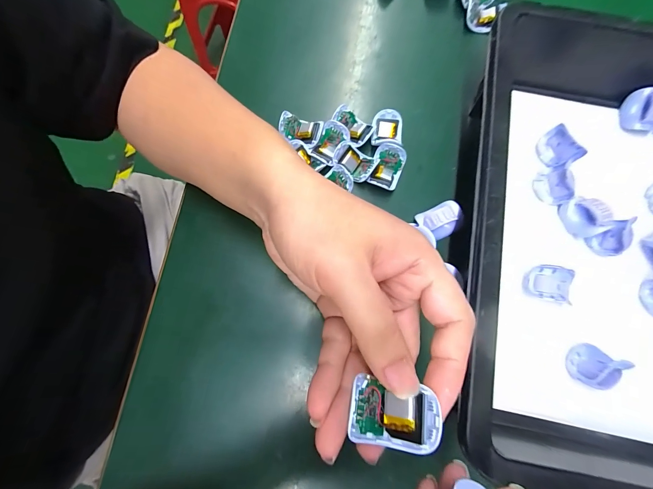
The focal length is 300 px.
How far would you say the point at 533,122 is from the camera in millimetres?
324

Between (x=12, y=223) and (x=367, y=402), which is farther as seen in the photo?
(x=12, y=223)

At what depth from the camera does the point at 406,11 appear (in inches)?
14.22

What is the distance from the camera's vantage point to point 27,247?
30.0cm

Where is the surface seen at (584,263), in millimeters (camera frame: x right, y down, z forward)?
(237, 18, 281)

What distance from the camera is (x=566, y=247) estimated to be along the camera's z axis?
0.918 ft

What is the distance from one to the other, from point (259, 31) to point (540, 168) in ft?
1.165

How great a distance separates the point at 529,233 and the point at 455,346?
0.191m

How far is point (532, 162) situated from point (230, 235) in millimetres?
311

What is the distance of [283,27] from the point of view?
373 millimetres

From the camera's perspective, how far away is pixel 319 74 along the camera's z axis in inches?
13.58

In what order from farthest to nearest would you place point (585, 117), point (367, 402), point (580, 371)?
1. point (585, 117)
2. point (580, 371)
3. point (367, 402)

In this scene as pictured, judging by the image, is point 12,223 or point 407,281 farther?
point 12,223

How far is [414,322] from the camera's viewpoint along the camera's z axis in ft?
0.568

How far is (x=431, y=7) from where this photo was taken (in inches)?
14.28

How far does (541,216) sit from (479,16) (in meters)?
0.237

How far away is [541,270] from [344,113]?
231mm

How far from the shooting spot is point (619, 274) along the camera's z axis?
0.918 ft

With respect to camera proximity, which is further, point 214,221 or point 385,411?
point 214,221

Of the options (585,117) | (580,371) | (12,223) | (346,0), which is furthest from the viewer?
(346,0)

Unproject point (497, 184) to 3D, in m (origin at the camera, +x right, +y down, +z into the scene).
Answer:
(0.123, -0.043, 0.219)

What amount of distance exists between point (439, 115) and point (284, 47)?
0.202 m

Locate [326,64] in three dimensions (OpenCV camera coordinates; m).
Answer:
(0.000, -0.204, 0.345)
